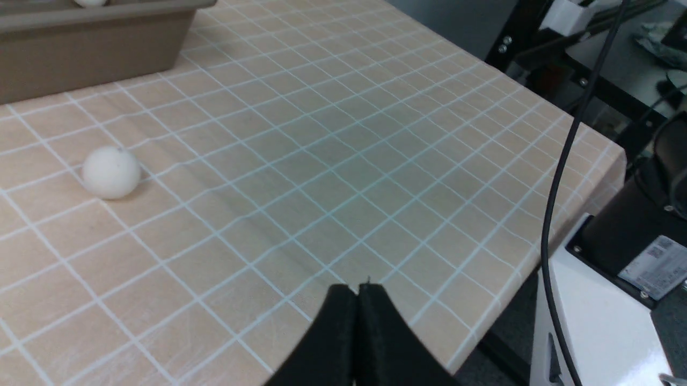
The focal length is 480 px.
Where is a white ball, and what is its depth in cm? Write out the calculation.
Pixel: (110, 172)
Edges: (111, 146), (111, 199)
Span in pixels = 199 - 146 = 53 px
Physical span ~ 3.8 cm
Distance from the camera = focal length * physical span / span in pixels = 480 * 3.8 / 53 = 34.4 cm
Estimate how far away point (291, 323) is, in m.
0.336
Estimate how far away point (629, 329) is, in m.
0.439
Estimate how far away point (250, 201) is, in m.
0.411
